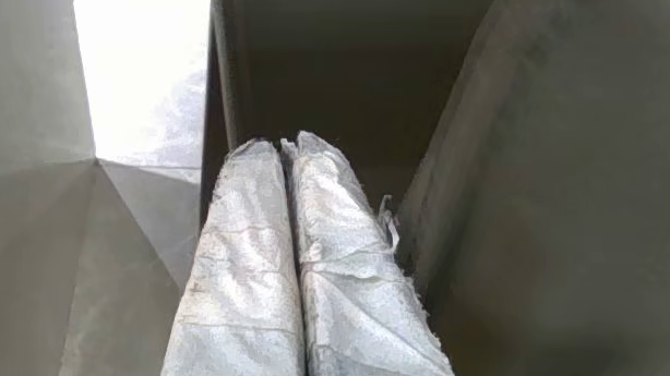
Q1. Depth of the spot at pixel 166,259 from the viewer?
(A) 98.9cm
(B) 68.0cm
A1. A

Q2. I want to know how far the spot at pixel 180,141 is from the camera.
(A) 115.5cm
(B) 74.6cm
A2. A

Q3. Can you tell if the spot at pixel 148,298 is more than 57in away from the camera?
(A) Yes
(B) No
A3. B

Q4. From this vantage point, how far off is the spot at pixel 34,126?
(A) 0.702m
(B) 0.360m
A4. A

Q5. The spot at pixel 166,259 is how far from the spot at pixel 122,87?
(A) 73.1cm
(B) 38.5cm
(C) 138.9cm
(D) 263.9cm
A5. B

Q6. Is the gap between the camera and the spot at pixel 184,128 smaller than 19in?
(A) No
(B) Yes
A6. A

